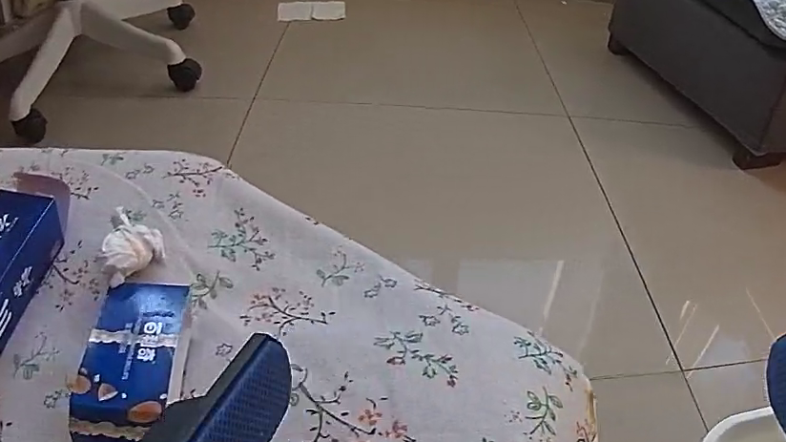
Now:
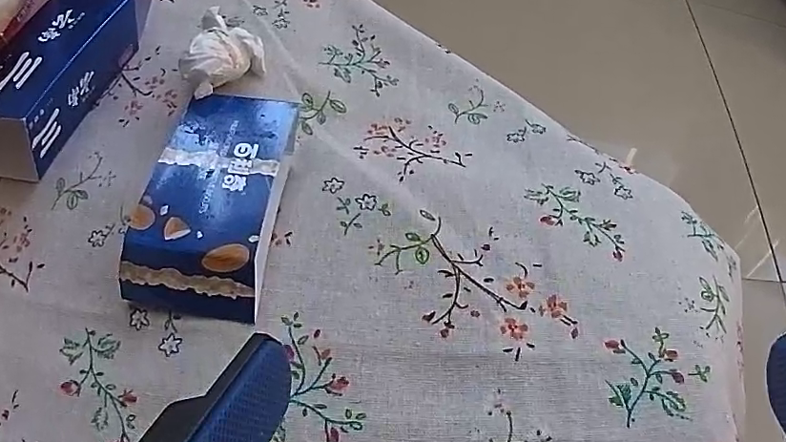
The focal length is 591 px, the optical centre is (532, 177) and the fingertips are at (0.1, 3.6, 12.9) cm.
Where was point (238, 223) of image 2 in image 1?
[151, 385]
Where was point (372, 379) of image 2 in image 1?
out of view
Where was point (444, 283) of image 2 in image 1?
[310, 419]
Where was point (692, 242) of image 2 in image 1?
[523, 363]
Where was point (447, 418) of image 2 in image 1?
out of view
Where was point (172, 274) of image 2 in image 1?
[107, 426]
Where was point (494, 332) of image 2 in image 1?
out of view
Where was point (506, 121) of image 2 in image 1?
[364, 280]
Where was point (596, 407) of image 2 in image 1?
out of view
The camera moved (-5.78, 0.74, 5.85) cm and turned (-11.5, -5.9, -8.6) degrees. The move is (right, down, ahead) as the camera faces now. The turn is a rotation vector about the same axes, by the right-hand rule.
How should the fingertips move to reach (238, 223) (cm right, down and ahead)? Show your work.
In image 1: (151, 385)
Lens distortion: too large to triangulate
Depth by eye ~ 19.8 cm
Right of the camera ~ -10.9 cm
Down from the camera ~ 1.7 cm
Offset = (right, down, depth) - fingertips = (-10.9, 1.7, 19.8) - (0.1, 3.6, 12.9) = (-11.0, -1.9, 6.9) cm
Between the fingers? no
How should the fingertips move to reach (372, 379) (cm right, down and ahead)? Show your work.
In image 1: out of view, so can't triangulate
Depth by eye ~ 18.8 cm
Right of the camera ~ -5.5 cm
Down from the camera ~ 6.9 cm
Offset = (right, down, depth) - fingertips = (-5.5, 6.9, 18.8) - (0.1, 3.6, 12.9) = (-5.6, 3.3, 5.9) cm
Between the fingers? no
